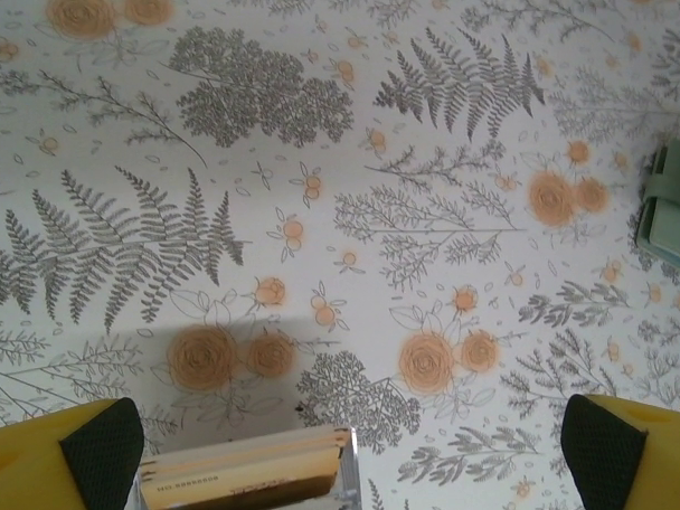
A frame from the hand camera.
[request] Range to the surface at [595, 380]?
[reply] Roughly 329 mm from the viewpoint.
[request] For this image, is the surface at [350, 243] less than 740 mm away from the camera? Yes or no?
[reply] yes
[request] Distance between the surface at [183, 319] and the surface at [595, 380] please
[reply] Approximately 303 mm.
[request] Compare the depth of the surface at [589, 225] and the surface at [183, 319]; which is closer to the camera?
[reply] The surface at [183, 319] is the nearer one.
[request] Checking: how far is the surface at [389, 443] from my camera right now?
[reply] About 280 mm from the camera.
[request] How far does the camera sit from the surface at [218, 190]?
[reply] Looks like 285 mm.
